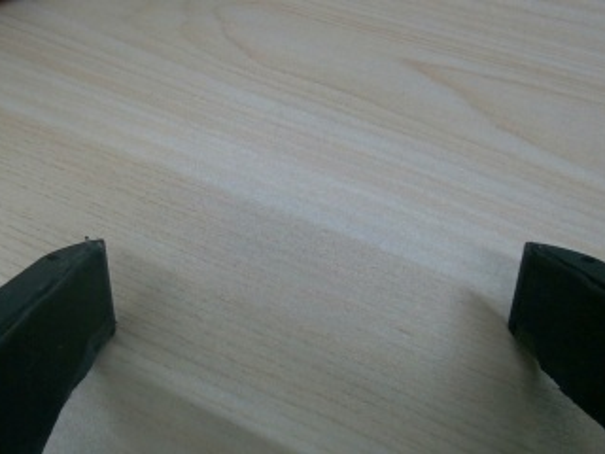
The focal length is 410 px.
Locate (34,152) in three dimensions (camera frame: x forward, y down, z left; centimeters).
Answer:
(11.5, -2.2, 7.9)

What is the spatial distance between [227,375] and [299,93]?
8.7cm

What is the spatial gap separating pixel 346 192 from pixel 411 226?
19mm

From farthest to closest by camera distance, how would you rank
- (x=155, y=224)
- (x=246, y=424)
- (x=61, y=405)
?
(x=155, y=224)
(x=246, y=424)
(x=61, y=405)

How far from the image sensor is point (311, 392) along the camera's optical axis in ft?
0.297

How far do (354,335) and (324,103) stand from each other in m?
0.072

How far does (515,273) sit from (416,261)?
0.080 feet

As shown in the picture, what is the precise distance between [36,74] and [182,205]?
0.074 m

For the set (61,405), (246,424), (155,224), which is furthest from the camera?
(155,224)

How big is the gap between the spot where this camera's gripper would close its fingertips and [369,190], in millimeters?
24

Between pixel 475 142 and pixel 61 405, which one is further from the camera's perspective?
pixel 475 142

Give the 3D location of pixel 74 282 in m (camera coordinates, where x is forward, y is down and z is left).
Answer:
(0.068, 0.010, 0.039)

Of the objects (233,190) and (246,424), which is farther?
(233,190)

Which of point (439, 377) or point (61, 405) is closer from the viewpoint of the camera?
point (61, 405)

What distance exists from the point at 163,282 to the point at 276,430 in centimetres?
4.3

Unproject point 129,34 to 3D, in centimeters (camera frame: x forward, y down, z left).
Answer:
(14.0, -6.8, 6.1)

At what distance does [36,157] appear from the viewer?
114mm

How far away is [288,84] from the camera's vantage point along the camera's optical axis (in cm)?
13.3

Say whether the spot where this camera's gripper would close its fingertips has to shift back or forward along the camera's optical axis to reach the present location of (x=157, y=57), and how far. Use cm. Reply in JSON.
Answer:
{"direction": "forward", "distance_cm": 2.3}

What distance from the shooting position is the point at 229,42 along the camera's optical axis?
14.0 centimetres

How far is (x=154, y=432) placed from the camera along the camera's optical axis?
85 mm

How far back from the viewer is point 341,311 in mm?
99

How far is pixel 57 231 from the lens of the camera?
0.342 ft

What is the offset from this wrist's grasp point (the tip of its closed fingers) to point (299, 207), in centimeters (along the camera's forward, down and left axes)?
(-0.1, -1.2, 0.2)

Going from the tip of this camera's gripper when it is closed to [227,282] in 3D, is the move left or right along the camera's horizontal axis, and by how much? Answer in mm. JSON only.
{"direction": "left", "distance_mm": 19}

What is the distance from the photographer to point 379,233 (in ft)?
0.360

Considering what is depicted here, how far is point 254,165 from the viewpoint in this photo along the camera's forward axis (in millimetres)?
117
